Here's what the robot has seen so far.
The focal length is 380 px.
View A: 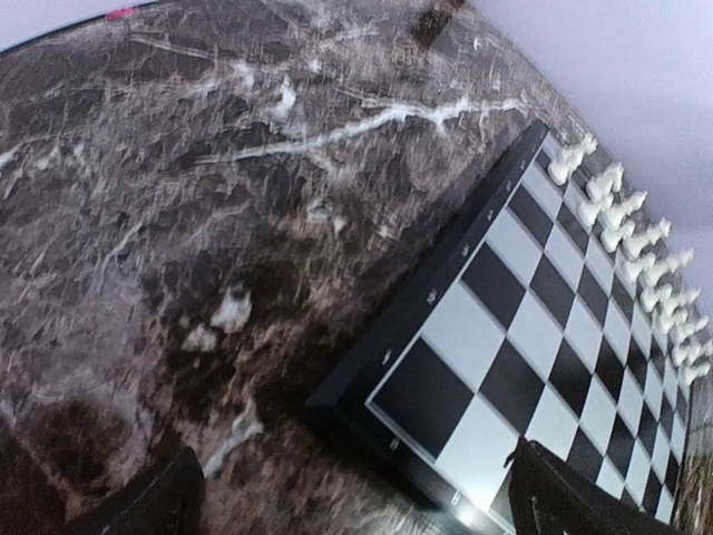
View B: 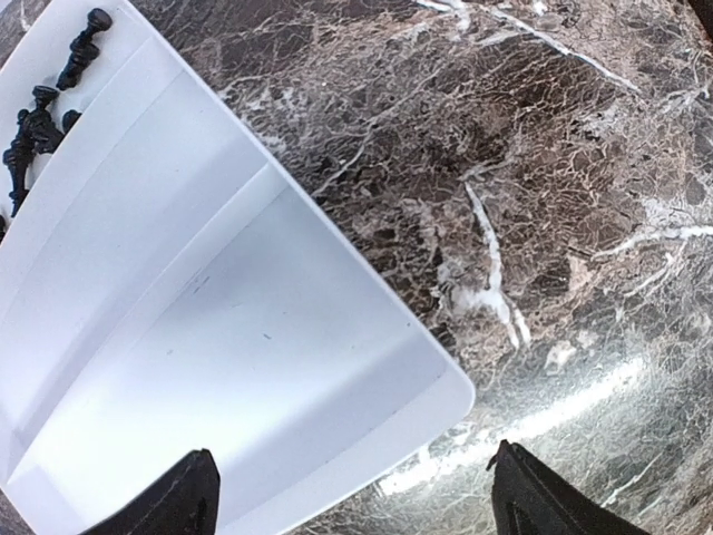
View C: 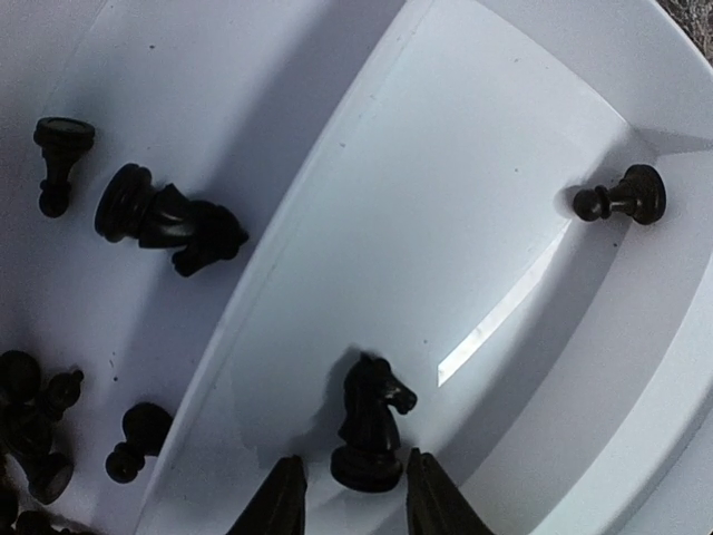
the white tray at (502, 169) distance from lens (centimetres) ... 8
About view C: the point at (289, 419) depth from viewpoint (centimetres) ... 9
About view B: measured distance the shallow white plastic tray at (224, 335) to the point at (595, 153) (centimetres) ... 18
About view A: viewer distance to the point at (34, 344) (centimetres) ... 9
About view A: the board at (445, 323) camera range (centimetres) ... 14
